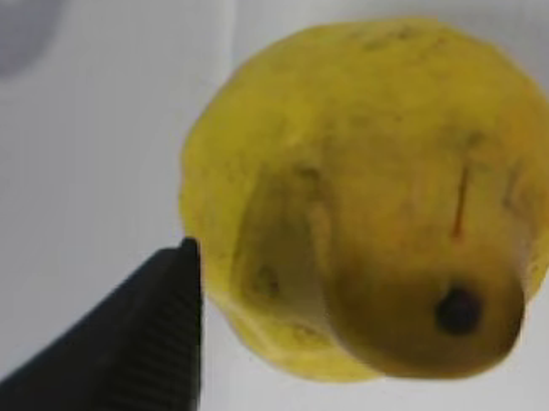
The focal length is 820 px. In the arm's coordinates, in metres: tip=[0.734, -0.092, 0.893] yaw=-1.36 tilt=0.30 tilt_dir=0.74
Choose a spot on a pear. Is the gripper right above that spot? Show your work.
Pear: at (376, 189)
Spot straight below the gripper: (379, 299)
Error right in the image: about -0.002 m
Error up in the image: about 0.016 m
Image right, in the arm's axes = (cos(yaw), sin(yaw)) = (cos(-1.36), sin(-1.36)) = (0.209, -0.978)
Image up, in the arm's axes = (-sin(yaw), cos(yaw)) = (0.978, 0.209)
Move = error right * image right + error up * image up = -0.002 * (0.209, -0.978) + 0.016 * (0.978, 0.209) = (0.015, 0.005) m
Target = tip + move = (0.734, -0.092) + (0.015, 0.005) = (0.749, -0.087) m
Length of the move = sqrt(0.015^2 + 0.005^2) = 0.016 m
Lined up (within 0.02 m)? 0.016 < 0.02, so yes
